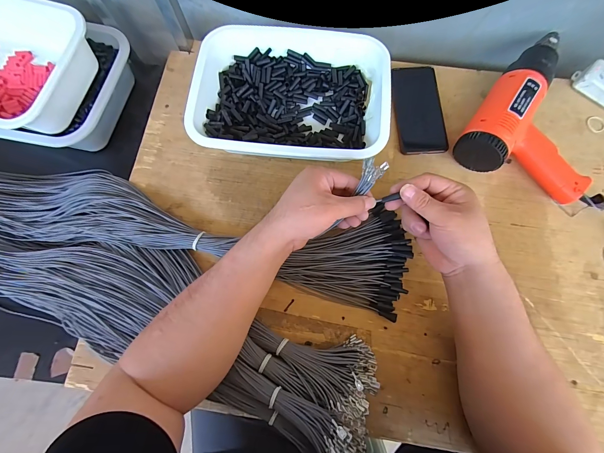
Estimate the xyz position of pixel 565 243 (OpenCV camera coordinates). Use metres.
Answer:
(0.397, 0.025, 0.406)

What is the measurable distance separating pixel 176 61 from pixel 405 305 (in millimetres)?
579

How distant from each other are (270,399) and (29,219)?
47.4 centimetres

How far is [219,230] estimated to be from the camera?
42.2 cm

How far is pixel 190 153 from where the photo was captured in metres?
0.452

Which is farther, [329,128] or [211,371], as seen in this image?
[329,128]

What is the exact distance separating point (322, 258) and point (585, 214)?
414 mm

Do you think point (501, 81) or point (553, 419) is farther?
point (501, 81)

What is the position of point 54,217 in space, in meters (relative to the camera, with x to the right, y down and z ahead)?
(-0.396, -0.015, 0.430)

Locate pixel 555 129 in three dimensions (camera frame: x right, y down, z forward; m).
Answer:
(0.425, -0.162, 0.451)

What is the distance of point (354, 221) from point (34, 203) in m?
0.523

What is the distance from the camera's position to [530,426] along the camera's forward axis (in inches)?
10.97

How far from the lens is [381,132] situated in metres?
0.379

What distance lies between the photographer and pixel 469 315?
12.49 inches

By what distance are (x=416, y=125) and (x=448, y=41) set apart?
20.7 cm

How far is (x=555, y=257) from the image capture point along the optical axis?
1.323 ft

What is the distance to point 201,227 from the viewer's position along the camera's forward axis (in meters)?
0.425

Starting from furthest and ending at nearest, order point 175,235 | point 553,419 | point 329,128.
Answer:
point 329,128 > point 175,235 > point 553,419

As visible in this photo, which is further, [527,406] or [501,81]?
[501,81]

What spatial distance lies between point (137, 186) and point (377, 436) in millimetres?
508

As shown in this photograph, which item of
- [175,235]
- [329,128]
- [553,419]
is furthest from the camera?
[329,128]

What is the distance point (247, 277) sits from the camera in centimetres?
30.1

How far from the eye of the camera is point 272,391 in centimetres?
33.0
